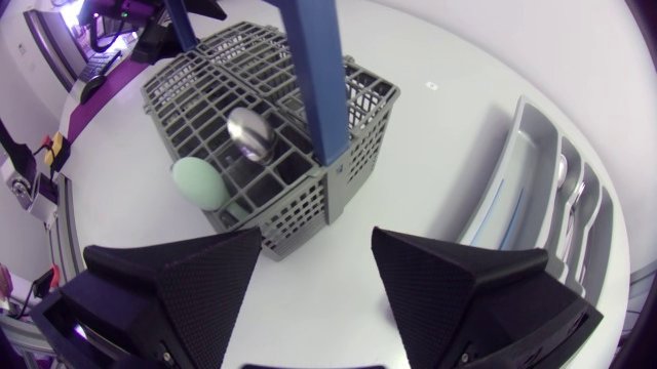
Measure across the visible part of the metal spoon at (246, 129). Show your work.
Real size ≈ 3.2 cm
Edges: (229, 112), (271, 154)
Size in pixels = √((271 - 229)² + (154 - 112)²) = 59 px
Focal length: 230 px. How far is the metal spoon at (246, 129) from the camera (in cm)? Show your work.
Distance from the camera = focal length × real size / size in pixels = 230 × 3.2 / 59 = 12.5 cm
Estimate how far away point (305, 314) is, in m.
0.19
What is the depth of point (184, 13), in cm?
16.8
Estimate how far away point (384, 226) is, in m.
0.23
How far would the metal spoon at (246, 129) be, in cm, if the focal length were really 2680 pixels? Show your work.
Distance from the camera = focal length × real size / size in pixels = 2680 × 3.2 / 59 = 145.4 cm
